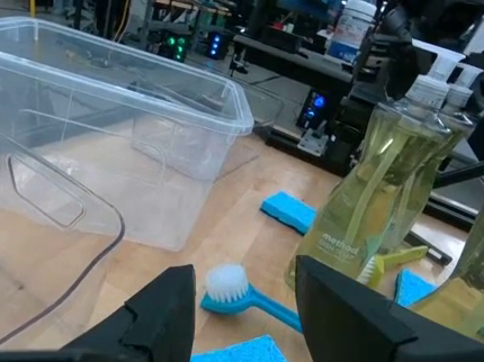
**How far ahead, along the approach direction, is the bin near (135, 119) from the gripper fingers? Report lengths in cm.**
20.0 cm

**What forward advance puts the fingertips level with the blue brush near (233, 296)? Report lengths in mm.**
158 mm

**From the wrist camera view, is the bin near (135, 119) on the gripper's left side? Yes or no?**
Yes

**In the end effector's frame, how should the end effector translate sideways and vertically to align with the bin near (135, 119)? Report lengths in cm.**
Left by 6.8 cm; up by 2.1 cm

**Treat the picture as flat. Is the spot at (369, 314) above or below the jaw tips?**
Below

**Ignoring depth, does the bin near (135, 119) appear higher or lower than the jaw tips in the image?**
Higher

